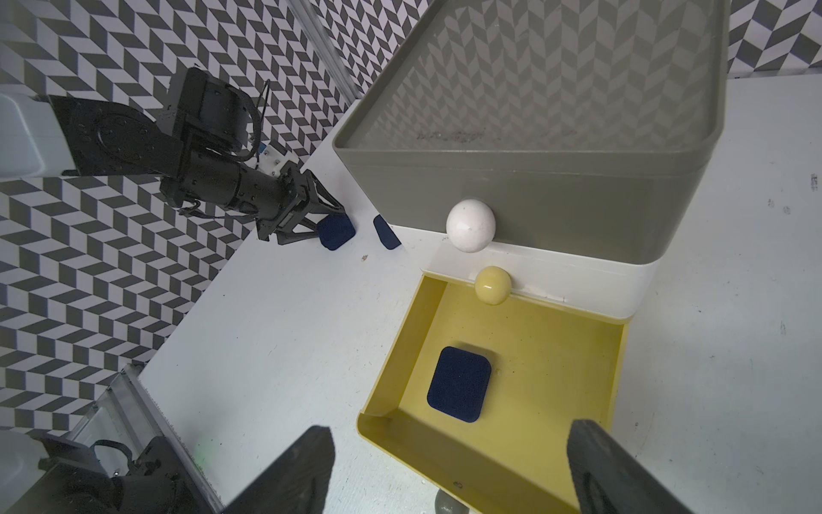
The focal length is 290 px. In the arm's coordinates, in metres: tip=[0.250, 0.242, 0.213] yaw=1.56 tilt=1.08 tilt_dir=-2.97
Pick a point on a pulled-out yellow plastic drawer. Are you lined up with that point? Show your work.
Pulled-out yellow plastic drawer: pixel (498, 461)
Going straight down, the gripper lands at: (507, 460)
Offset right in the image ≈ -0.009 m
Offset up in the image ≈ 0.000 m
Image right, in the arm's axes = (cos(yaw), sin(yaw)) = (cos(1.56), sin(1.56)) = (0.011, 1.000)
Image up, in the arm's axes = (-sin(yaw), cos(yaw)) = (-1.000, 0.011)
Move = offset right · image right + offset up · image up = -0.009 · (0.011, 1.000) + 0.000 · (-1.000, 0.011) = (0.000, -0.009) m
New position = tip + move = (0.250, 0.242) + (0.000, -0.009) = (0.250, 0.233) m
Length of the move = √(0.000² + (-0.009)²) = 0.009 m
Lined up (within 0.02 m)? 0.009 < 0.02, so yes
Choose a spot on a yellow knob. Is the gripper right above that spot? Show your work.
Yellow knob: pixel (492, 286)
Going straight down, the gripper lands at: (507, 460)
Offset right in the image ≈ 0.016 m, after correcting for the viewing angle (in raw pixels, the point is left of the landing spot)
Offset up in the image ≈ 0.098 m
Image right, in the arm's axes = (cos(yaw), sin(yaw)) = (cos(1.56), sin(1.56)) = (0.011, 1.000)
Image up, in the arm's axes = (-sin(yaw), cos(yaw)) = (-1.000, 0.011)
Move = offset right · image right + offset up · image up = 0.016 · (0.011, 1.000) + 0.098 · (-1.000, 0.011) = (-0.098, 0.017) m
New position = tip + move = (0.250, 0.242) + (-0.098, 0.017) = (0.152, 0.259) m
Length of the move = √((-0.098)² + 0.017²) = 0.099 m
Lined up (within 0.02 m)? 0.099 ≥ 0.02, so no
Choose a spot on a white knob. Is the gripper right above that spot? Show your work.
White knob: pixel (472, 223)
Going straight down, the gripper lands at: (507, 460)
Offset right in the image ≈ 0.016 m, after correcting for the viewing angle (in raw pixels, the point is left of the landing spot)
Offset up in the image ≈ 0.096 m
Image right, in the arm's axes = (cos(yaw), sin(yaw)) = (cos(1.56), sin(1.56)) = (0.011, 1.000)
Image up, in the arm's axes = (-sin(yaw), cos(yaw)) = (-1.000, 0.011)
Move = offset right · image right + offset up · image up = 0.016 · (0.011, 1.000) + 0.096 · (-1.000, 0.011) = (-0.096, 0.017) m
New position = tip + move = (0.250, 0.242) + (-0.096, 0.017) = (0.154, 0.259) m
Length of the move = √((-0.096)² + 0.017²) = 0.097 m
Lined up (within 0.02 m)? 0.097 ≥ 0.02, so no
